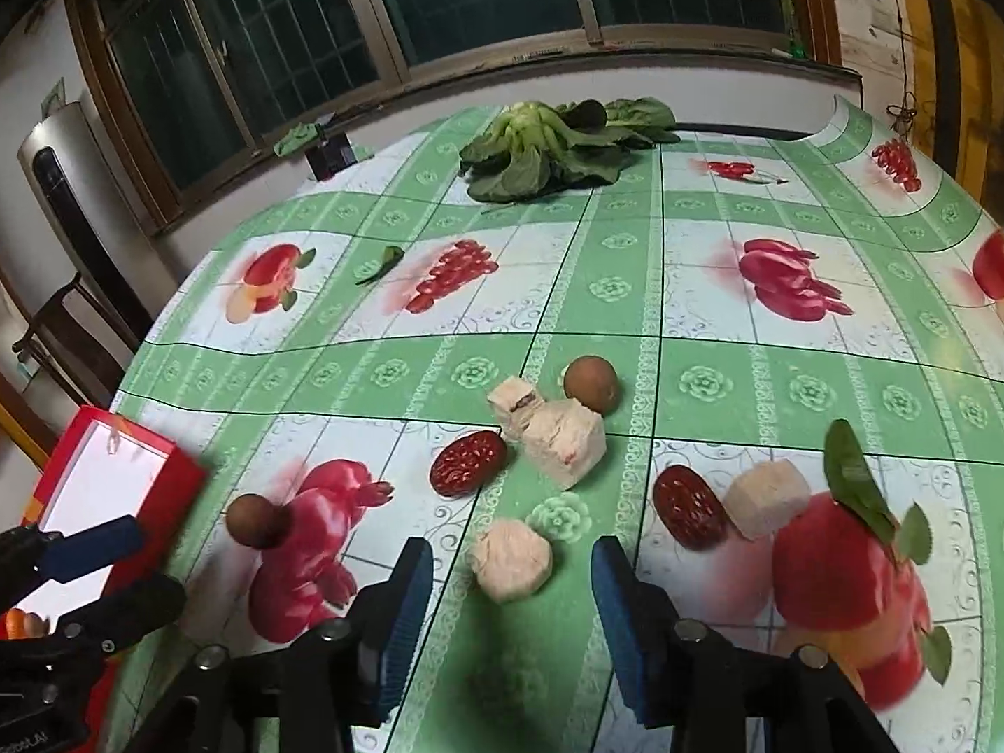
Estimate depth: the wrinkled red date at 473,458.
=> About 15.0cm.
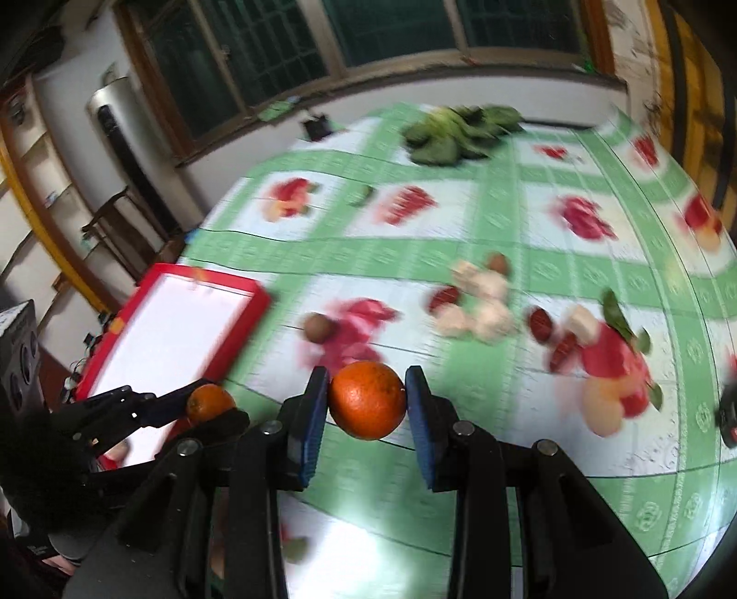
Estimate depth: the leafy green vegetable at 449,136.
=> About 35.5cm.
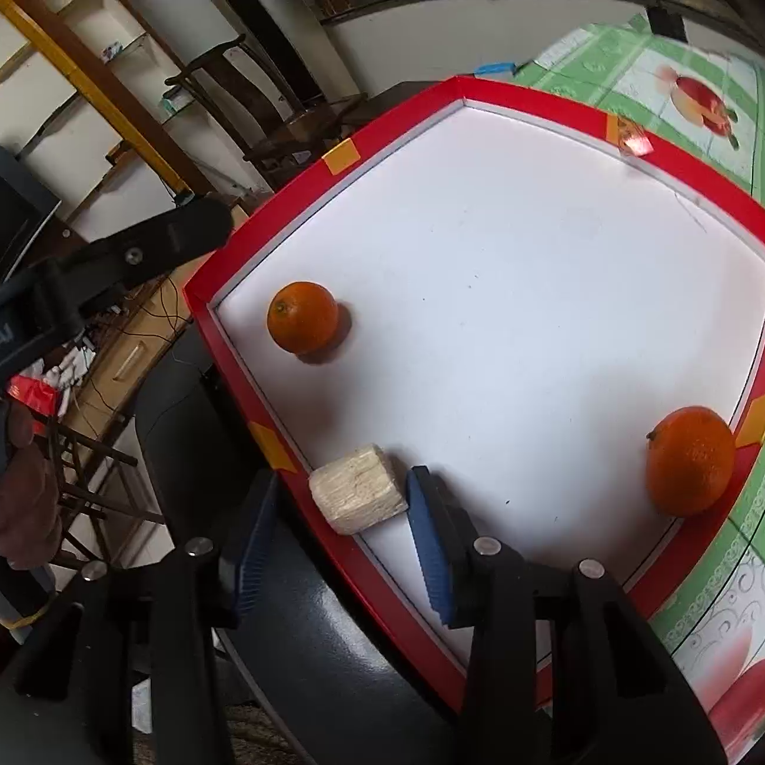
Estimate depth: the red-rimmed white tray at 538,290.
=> About 13.0cm.
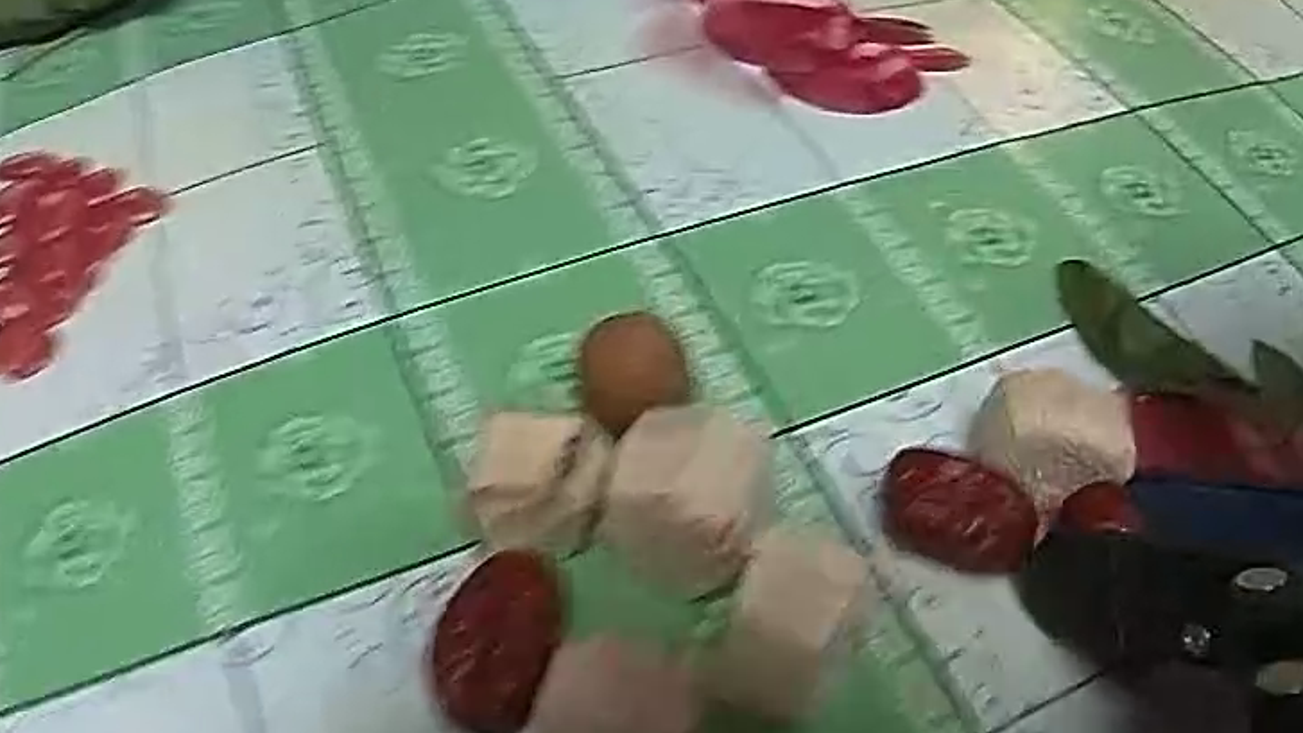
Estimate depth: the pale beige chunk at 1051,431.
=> About 17.1cm.
